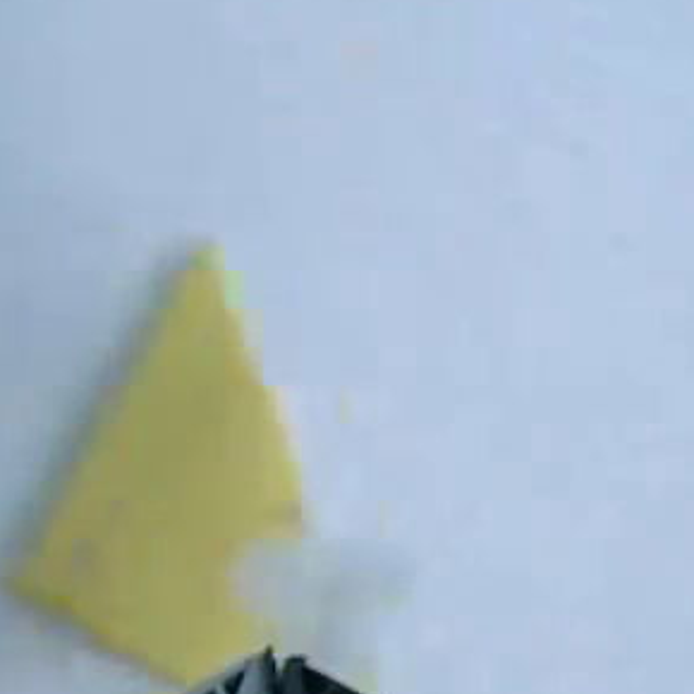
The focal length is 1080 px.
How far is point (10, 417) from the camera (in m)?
0.18
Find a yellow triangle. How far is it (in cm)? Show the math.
Position in the image: (175, 489)
Opposite edges: (90, 406), (300, 530)
Span in pixels = √((300 − 90)² + (530 − 406)²) = 244 px
Physical span ≈ 4.1 cm
Distance from the camera = focal length × physical span ÷ span in pixels = 1080 × 4.1 ÷ 244 = 18.1 cm
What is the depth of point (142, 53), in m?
0.20
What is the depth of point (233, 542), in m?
0.18
